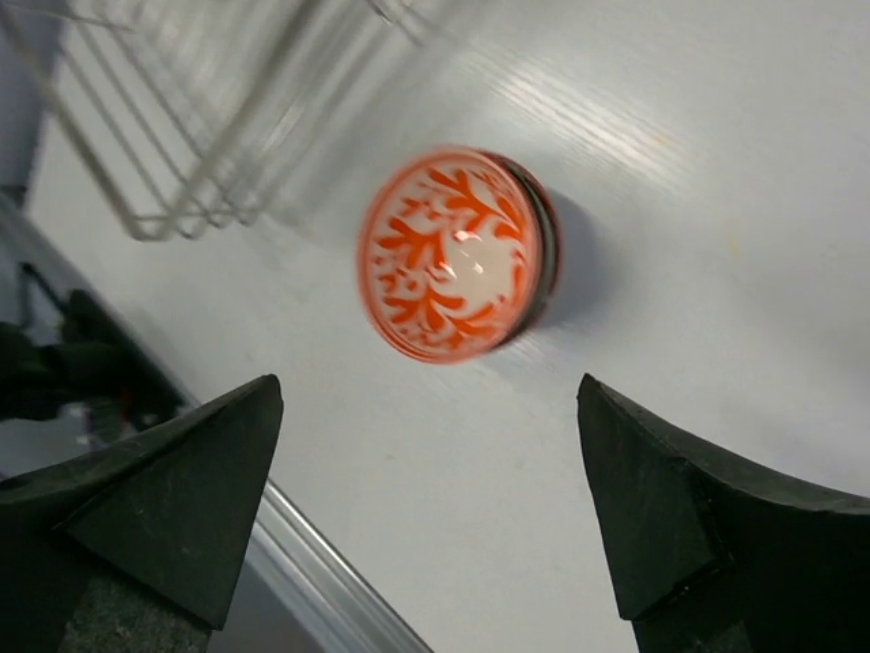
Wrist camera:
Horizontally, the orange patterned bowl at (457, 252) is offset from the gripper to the right.
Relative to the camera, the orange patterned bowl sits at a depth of 33.0 cm.
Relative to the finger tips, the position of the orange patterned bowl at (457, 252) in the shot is higher.
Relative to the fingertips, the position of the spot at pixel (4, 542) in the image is lower.
